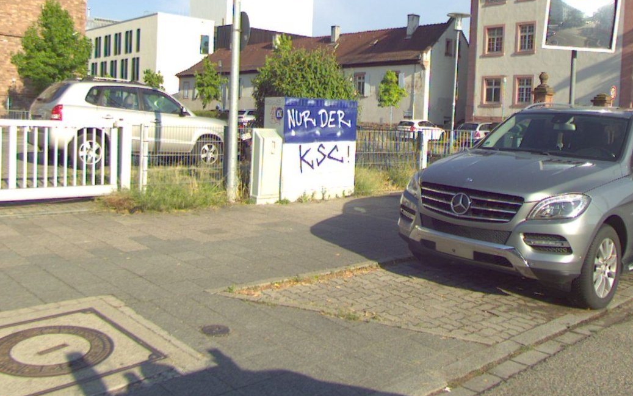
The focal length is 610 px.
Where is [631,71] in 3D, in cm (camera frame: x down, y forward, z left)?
(-684, 3423, -1767)

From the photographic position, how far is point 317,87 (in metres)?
12.8

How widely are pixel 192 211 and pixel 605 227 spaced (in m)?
5.19

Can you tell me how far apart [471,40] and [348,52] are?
1306 centimetres

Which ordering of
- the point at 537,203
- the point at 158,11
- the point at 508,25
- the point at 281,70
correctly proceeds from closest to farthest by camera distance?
the point at 537,203
the point at 281,70
the point at 508,25
the point at 158,11

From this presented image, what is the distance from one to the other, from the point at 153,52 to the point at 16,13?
1476 inches

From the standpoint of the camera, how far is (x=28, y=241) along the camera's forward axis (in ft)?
20.0

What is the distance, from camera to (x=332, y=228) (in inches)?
305

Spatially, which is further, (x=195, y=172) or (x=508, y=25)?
(x=508, y=25)

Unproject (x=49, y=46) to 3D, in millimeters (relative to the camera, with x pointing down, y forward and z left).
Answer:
(-8528, 34381, 15666)

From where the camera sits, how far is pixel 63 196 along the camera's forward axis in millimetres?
8073

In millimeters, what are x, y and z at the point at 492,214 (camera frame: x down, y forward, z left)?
(130, 5217, -1485)

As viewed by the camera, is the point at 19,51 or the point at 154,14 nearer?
the point at 19,51

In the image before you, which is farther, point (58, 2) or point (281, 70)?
point (58, 2)

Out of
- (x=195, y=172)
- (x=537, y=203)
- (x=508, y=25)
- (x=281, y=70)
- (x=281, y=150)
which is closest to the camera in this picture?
(x=537, y=203)

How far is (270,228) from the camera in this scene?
7.44 m

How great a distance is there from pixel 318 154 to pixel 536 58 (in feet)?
106

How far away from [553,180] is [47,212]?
590cm

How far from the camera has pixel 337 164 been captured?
409 inches

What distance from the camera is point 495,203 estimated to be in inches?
206

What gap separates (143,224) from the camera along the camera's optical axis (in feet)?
24.0

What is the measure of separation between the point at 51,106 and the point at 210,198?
4.26m

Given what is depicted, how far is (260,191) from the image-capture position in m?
9.30
